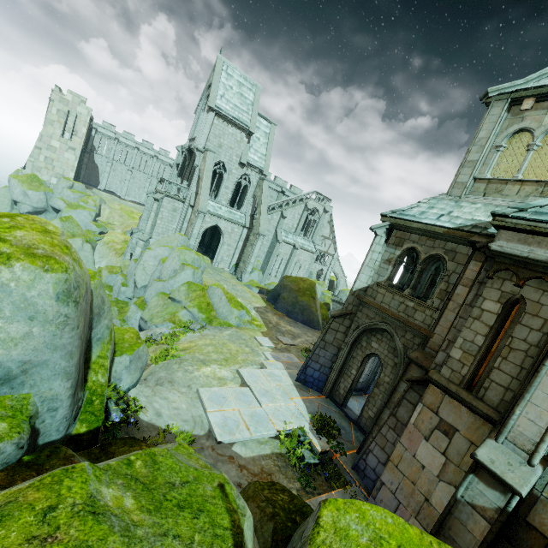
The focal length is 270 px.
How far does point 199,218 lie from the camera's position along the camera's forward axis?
2584 cm

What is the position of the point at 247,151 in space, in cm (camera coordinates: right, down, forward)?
(-304, -1376, 3091)

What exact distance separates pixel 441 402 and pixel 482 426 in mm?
895

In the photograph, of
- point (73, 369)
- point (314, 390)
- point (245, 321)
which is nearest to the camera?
point (73, 369)

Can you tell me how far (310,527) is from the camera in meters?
2.59

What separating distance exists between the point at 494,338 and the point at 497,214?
302 cm

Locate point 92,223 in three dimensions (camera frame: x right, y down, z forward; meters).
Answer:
(-23.07, -6.49, 34.91)

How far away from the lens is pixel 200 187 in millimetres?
26828

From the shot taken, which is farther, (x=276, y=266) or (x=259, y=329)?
(x=276, y=266)

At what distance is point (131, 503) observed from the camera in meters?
2.04

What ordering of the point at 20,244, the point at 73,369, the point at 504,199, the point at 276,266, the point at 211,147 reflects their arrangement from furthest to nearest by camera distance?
1. the point at 276,266
2. the point at 211,147
3. the point at 504,199
4. the point at 73,369
5. the point at 20,244

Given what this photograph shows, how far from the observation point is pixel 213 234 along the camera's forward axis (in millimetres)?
38719

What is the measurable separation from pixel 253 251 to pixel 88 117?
34.7 metres

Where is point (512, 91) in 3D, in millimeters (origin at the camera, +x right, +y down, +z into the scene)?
(8656, -6635, 9945)

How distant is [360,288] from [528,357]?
21.2ft

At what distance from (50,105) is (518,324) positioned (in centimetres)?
5506

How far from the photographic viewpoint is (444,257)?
9.70 meters

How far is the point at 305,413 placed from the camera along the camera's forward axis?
10.7m

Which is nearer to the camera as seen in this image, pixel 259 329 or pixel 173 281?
pixel 259 329

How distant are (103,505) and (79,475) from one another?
0.26 m

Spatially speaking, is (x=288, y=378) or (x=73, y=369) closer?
(x=73, y=369)

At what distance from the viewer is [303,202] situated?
37.5 metres

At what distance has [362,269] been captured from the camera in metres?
11.9
